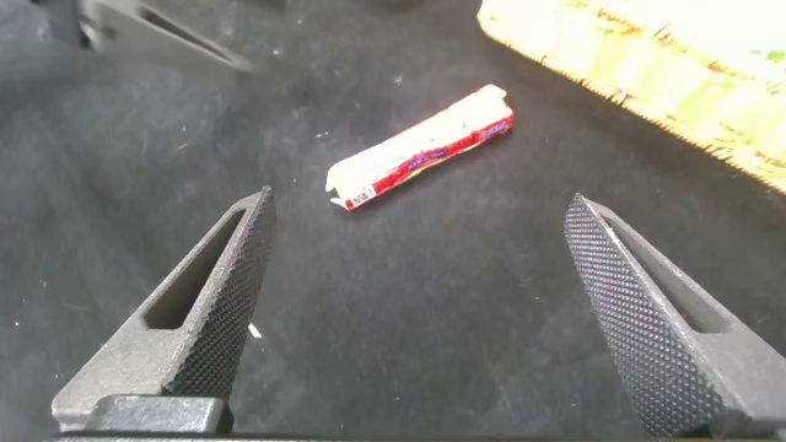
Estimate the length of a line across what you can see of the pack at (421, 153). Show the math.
Physical span ≈ 2.9 cm
Opposite edges: (409, 128), (428, 167)
Span in pixels = √((428 − 409)² + (167 − 128)²) = 43 px
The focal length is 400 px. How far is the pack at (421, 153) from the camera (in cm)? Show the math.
Distance from the camera = focal length × physical span ÷ span in pixels = 400 × 2.9 ÷ 43 = 27.0 cm
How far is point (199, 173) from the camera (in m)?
0.32
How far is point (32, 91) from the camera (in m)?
0.39
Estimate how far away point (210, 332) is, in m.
0.09
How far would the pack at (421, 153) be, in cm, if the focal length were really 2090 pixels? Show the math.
Distance from the camera = focal length × physical span ÷ span in pixels = 2090 × 2.9 ÷ 43 = 141.0 cm
